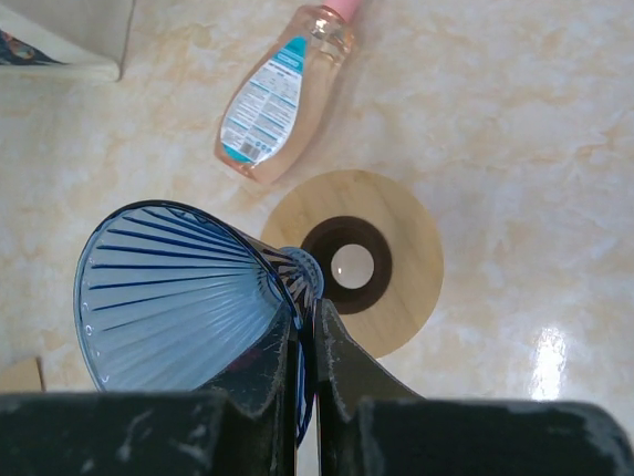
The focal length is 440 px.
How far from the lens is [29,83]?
0.570 metres

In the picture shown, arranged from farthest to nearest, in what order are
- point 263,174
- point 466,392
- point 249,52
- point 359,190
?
point 249,52, point 263,174, point 466,392, point 359,190

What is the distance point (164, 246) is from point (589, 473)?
151 mm

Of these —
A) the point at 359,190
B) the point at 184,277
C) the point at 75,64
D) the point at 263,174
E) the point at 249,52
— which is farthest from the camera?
the point at 75,64

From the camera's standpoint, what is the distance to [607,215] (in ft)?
1.153

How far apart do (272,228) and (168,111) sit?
0.289m

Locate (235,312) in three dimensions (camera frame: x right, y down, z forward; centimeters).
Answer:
(-3.4, 3.1, 17.8)

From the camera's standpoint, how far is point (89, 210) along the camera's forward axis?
20.54 inches

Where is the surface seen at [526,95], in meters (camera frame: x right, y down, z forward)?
(0.184, -0.125, 0.379)

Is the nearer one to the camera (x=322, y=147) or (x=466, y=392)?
(x=466, y=392)

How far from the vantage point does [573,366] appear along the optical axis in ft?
1.148

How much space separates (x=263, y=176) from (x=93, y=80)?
288 mm

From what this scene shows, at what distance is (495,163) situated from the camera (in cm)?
38.3

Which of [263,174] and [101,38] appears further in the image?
[101,38]

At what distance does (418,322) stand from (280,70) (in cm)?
26.6

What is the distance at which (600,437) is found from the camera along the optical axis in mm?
32

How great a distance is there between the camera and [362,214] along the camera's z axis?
0.268 m

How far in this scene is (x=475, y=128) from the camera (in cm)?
39.0

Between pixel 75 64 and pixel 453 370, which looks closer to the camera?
pixel 453 370

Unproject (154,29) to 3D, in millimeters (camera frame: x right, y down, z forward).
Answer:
(-191, -245, 513)

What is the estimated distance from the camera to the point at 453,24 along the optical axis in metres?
0.404

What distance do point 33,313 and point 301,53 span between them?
1.481ft

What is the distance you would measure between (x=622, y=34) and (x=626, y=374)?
279 mm
